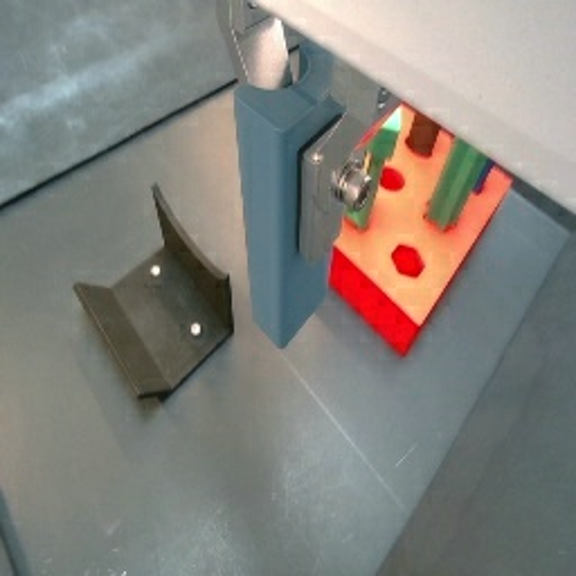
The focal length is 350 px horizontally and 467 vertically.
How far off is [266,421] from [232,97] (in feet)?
1.328

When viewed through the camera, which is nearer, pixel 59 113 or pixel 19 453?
pixel 19 453

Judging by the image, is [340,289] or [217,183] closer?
[340,289]

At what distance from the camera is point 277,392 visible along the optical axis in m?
0.345

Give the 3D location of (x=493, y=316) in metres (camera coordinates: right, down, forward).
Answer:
(0.245, 0.024, 0.401)

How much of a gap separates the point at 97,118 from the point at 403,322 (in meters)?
0.442

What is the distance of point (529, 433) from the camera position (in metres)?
0.290

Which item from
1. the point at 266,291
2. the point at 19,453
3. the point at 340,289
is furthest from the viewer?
the point at 340,289

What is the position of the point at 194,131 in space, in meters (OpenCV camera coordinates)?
(-0.129, -0.174, 0.520)

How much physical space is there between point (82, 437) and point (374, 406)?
0.274m

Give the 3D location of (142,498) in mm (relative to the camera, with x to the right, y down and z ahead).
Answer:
(-117, 134, 295)

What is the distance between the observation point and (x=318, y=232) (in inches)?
5.38

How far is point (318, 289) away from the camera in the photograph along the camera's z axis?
0.185 m

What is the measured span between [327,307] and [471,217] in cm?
18.3

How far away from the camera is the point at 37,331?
14.11 inches

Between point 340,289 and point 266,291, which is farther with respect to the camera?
point 340,289

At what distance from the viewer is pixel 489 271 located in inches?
16.99

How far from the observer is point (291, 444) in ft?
1.060

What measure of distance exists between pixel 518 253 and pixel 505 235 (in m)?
0.025

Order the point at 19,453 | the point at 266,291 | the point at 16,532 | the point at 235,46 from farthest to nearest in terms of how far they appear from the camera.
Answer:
1. the point at 19,453
2. the point at 16,532
3. the point at 266,291
4. the point at 235,46

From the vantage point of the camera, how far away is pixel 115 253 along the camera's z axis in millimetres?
410

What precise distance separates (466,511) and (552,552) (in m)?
0.056

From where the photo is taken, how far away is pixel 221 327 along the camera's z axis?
1.202 feet
